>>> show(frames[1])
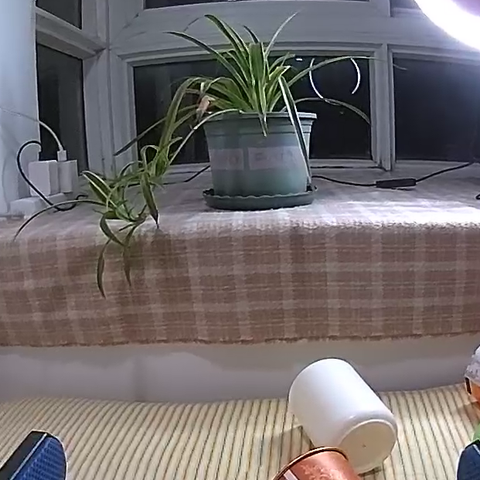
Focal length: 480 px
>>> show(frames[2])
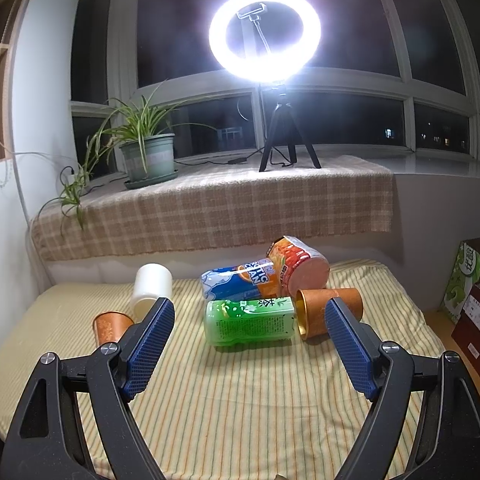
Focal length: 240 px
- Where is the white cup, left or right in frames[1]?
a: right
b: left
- a: right
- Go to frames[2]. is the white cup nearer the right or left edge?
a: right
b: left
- b: left
